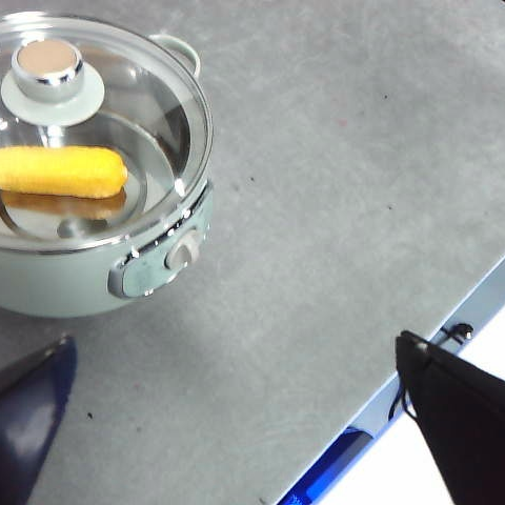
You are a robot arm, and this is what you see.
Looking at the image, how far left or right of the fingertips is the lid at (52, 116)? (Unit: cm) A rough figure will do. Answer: 13 cm left
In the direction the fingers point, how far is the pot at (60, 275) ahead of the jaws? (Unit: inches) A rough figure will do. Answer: ~8 in
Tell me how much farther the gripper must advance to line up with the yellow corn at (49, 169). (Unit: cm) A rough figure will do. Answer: ~28 cm
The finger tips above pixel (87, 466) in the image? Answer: yes
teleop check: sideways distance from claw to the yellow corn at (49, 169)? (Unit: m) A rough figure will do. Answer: 0.15 m left
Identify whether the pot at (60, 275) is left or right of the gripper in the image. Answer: left
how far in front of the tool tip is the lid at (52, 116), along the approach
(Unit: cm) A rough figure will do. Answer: ~23 cm
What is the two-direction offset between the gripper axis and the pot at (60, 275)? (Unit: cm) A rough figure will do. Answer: 13 cm left and 6 cm down
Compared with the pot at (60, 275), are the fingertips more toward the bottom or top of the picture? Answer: bottom
